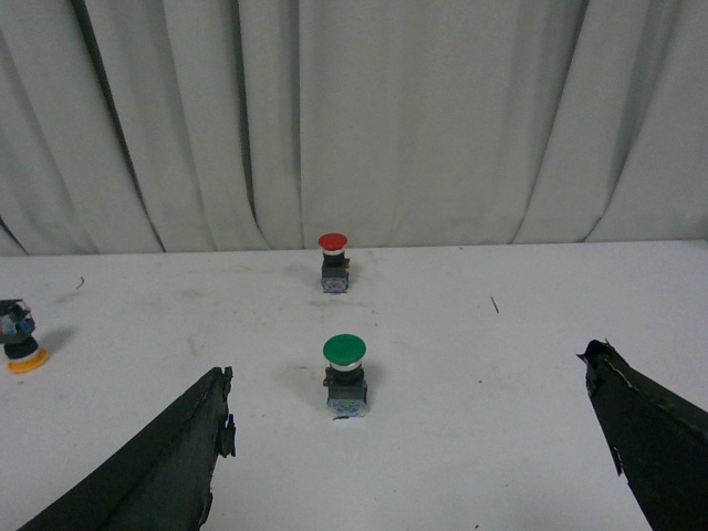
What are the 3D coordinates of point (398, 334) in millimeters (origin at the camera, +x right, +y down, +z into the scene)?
(52, 75, 520)

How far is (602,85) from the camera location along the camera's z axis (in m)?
0.55

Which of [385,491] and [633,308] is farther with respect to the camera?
[633,308]

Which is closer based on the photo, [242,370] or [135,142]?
[242,370]

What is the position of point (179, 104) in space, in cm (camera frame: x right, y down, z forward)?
(-22.7, -21.7, 56.9)

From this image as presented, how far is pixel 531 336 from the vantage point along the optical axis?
509mm

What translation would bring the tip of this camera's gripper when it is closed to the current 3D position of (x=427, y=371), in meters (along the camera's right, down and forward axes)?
(0.069, 0.083, 0.365)

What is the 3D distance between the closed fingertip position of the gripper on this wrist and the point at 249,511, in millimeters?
304

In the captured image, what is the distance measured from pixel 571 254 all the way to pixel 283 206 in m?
0.44

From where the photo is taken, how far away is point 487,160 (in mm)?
606

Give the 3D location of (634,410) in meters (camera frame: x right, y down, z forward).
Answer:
(0.054, 0.027, 0.084)

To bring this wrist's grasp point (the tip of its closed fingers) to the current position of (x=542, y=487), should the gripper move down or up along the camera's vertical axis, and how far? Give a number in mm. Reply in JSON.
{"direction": "down", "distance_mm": 151}

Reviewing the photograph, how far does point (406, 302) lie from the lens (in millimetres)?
575

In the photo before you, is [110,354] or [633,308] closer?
[110,354]

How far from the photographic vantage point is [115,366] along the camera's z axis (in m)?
0.49

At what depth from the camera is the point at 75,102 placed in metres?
0.56

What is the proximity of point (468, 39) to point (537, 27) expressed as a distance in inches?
3.30

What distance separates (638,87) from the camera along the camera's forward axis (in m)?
0.56

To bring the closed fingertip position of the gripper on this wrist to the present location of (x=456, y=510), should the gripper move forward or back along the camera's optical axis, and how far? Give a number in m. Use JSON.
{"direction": "forward", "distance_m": 0.235}

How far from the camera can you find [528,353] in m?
0.48

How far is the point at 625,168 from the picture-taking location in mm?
607

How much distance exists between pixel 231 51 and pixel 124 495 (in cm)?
57.1

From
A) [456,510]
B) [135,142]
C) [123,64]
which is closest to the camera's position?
[456,510]

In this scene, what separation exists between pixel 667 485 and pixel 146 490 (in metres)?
0.09

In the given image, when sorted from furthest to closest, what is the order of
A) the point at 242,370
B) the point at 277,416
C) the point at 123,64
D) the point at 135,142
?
the point at 135,142, the point at 123,64, the point at 242,370, the point at 277,416

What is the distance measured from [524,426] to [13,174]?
0.74m

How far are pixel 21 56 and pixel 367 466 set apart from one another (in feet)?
2.02
